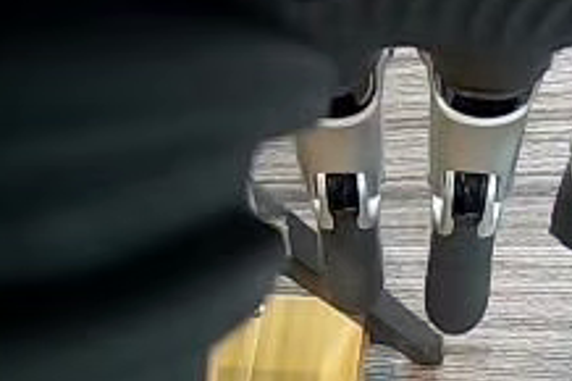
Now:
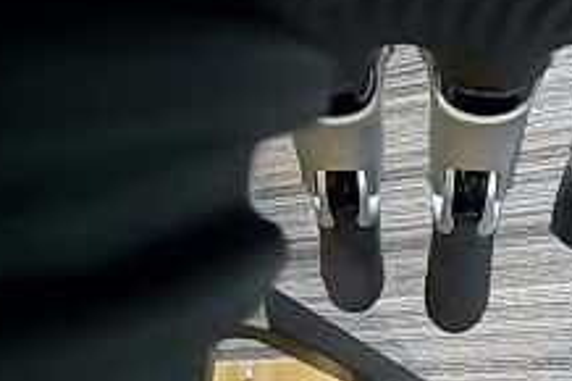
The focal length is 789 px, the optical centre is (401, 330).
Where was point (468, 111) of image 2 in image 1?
on the gripper
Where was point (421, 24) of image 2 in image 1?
on the gripper
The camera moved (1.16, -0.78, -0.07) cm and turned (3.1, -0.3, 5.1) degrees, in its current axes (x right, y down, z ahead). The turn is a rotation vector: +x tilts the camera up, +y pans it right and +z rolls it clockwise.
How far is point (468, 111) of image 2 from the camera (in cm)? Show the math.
Same point in image 1: it moves with the camera, so can't triangulate
Estimated depth ≈ 12.3 cm
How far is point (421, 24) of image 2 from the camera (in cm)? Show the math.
Same point in image 1: it moves with the camera, so can't triangulate
Estimated depth ≈ 7.5 cm
